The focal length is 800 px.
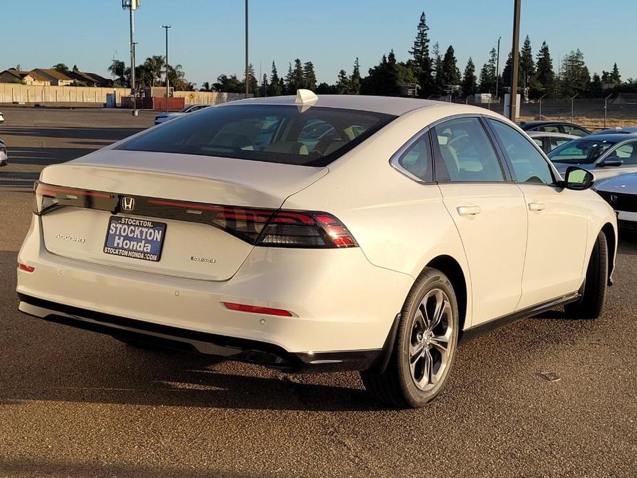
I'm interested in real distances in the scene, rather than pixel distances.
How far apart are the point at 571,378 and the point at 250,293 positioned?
2.41 metres

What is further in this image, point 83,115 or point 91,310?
point 83,115

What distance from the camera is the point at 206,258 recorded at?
12.1 ft

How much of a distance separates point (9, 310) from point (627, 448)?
450 centimetres

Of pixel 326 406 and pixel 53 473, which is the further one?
pixel 326 406

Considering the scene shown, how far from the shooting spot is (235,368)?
16.1 ft

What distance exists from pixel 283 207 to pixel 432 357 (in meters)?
1.41

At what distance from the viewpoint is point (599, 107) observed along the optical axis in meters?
77.6

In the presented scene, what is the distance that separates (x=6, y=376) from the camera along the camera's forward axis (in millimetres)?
4652

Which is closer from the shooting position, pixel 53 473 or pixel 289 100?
pixel 53 473

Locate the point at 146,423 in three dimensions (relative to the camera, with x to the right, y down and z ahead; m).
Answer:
(-0.86, 0.92, 4.00)

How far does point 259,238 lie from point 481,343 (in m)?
2.68

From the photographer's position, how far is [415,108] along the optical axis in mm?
4719

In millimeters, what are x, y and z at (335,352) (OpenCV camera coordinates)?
(78, 532, 3748)

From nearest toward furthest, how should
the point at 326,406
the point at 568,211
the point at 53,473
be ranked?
the point at 53,473, the point at 326,406, the point at 568,211

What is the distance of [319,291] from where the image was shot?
11.8ft

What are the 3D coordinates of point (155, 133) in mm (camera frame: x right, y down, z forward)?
(-964, -627, 4738)

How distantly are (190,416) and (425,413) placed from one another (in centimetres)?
124

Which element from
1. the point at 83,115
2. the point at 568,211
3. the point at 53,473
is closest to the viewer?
the point at 53,473

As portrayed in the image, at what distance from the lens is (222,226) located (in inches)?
143

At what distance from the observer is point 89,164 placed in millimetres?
4078

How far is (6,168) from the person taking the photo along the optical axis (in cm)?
1927

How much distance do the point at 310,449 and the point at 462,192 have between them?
174 centimetres
